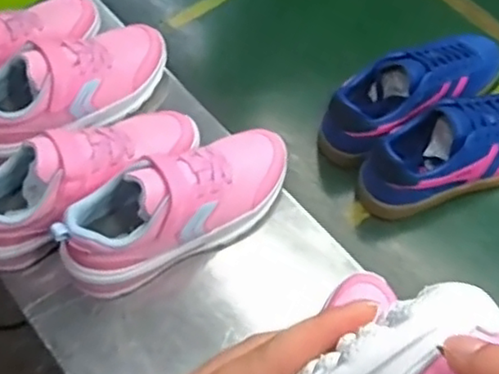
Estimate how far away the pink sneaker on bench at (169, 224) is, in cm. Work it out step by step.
Opposite edges: (62, 261), (287, 152)
True span ≈ 23.6 cm
Apparent span = √((287 − 62)² + (261 − 152)²) = 250 px
Focal length ≈ 650 px
Depth = focal length × true span / apparent span = 650 × 23.6 / 250 = 61.4 cm
